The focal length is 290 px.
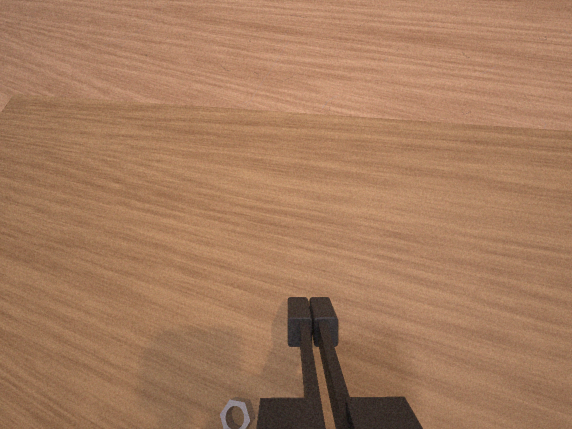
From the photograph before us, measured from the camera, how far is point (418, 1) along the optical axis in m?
0.199

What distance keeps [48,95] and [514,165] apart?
1.236ft

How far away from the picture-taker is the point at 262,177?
181mm

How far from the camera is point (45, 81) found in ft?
0.958

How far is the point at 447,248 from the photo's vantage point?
0.453ft

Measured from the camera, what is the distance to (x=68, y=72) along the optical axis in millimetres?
287

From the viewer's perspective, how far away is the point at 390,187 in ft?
0.513

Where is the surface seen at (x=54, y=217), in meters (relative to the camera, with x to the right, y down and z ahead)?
(-0.170, 0.002, 0.217)

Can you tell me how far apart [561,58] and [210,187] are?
0.211 meters

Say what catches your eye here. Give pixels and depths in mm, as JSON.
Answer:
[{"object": "nut", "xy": [229, 420], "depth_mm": 133}]

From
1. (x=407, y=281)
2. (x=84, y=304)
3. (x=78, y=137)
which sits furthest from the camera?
(x=78, y=137)

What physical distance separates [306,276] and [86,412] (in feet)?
0.451

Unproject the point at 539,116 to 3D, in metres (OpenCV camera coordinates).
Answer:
(0.130, -0.050, 0.149)

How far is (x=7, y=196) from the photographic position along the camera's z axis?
24.1cm

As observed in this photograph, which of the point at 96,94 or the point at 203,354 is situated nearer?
the point at 203,354

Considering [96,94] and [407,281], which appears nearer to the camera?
[407,281]

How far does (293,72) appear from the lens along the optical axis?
0.207 meters

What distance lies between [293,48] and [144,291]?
19.4cm
